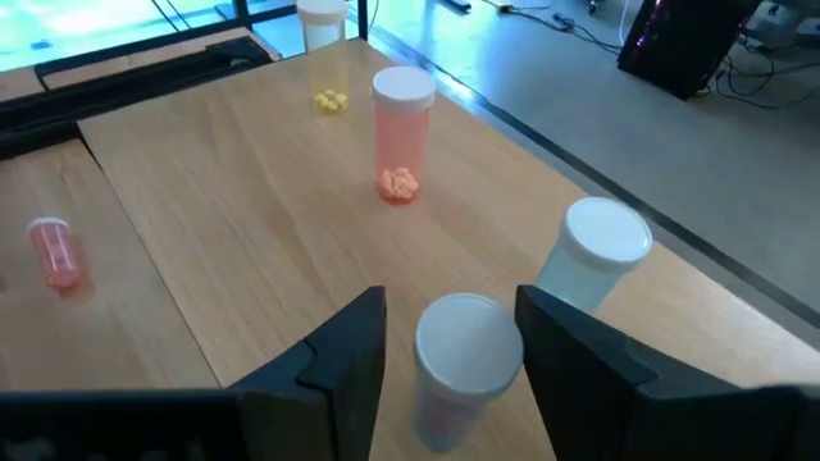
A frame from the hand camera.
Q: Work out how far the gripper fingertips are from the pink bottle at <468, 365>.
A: 2cm.
